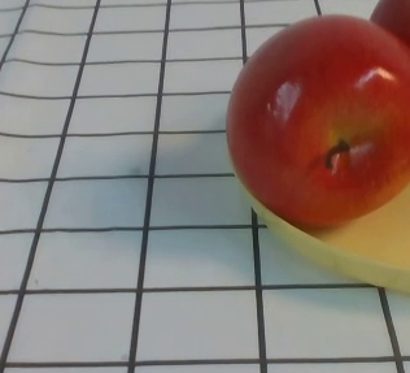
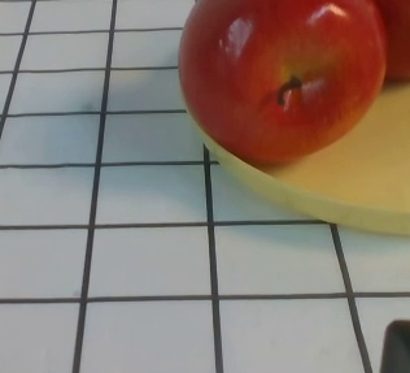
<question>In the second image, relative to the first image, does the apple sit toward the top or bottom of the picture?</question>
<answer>top</answer>
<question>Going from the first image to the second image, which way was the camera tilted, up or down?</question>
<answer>down</answer>
